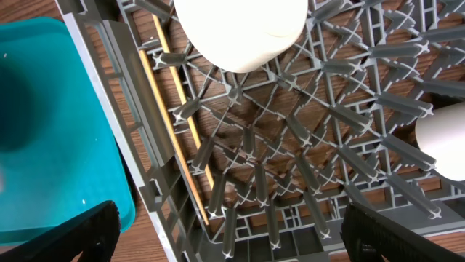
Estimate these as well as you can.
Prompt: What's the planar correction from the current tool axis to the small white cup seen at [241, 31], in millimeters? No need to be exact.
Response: right by 7 mm / up by 65 mm

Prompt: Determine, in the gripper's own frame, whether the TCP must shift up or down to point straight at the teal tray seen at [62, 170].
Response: down

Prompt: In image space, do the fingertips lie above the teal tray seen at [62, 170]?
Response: no

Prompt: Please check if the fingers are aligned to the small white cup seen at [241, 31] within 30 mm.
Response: no

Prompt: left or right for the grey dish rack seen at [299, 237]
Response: right

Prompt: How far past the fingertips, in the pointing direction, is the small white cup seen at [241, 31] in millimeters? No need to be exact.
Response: about 114 mm

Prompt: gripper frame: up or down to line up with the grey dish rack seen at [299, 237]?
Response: down

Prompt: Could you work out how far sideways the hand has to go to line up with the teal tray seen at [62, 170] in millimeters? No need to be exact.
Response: left by 251 mm

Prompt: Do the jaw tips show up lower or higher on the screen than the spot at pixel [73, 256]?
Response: higher

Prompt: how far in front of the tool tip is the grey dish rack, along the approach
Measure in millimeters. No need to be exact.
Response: about 158 mm

